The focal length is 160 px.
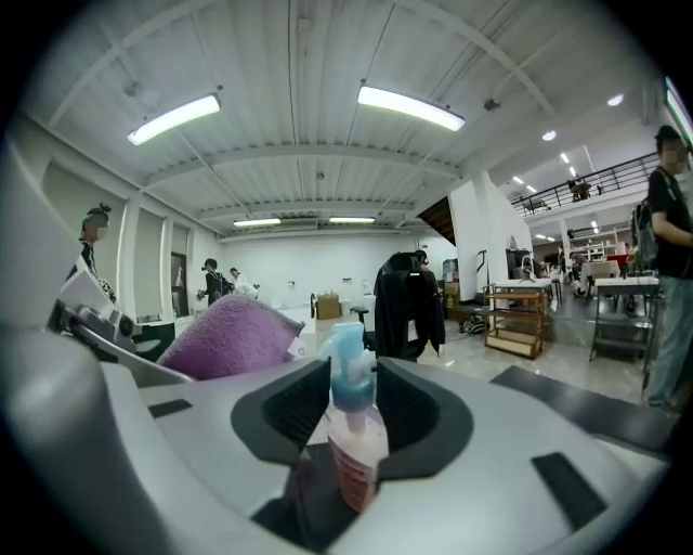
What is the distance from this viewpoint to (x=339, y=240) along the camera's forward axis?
4601 millimetres

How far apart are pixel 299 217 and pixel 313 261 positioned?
127.5 centimetres

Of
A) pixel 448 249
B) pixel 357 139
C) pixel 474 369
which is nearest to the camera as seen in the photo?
pixel 474 369

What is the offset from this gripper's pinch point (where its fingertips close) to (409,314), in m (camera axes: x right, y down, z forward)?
(0.455, 0.223, 1.077)

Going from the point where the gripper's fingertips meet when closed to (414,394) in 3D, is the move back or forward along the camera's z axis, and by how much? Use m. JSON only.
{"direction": "back", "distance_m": 0.038}

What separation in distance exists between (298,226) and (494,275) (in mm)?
4503

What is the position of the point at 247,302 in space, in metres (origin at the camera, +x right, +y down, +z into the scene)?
(-0.080, 0.019, 0.113)

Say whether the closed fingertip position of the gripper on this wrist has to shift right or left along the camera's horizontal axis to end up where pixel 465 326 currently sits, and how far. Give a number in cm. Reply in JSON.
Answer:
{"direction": "right", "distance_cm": 176.7}

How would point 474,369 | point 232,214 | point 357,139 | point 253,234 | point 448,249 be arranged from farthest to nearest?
1. point 448,249
2. point 253,234
3. point 232,214
4. point 357,139
5. point 474,369

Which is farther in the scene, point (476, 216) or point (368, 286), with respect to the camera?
point (368, 286)

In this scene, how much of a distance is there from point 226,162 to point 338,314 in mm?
4023

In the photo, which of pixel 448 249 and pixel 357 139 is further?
pixel 448 249

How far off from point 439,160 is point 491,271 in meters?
2.092

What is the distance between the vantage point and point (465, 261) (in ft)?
9.523

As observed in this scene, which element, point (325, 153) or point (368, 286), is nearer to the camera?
point (325, 153)

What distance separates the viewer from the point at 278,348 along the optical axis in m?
0.120

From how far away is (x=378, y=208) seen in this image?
3.912 meters

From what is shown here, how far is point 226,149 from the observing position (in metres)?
1.620

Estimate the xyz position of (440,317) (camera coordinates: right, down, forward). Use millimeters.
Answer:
(720, 311, 1203)

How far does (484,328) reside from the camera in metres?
2.017

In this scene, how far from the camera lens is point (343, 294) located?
15.186ft

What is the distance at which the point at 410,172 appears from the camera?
2.524 meters

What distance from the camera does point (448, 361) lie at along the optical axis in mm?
1564

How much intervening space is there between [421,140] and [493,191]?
1.438 meters

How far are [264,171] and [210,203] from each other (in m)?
1.793

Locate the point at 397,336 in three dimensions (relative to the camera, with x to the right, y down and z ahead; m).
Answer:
(0.346, 0.425, 1.133)

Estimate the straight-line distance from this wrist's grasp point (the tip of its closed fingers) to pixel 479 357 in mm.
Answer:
2184
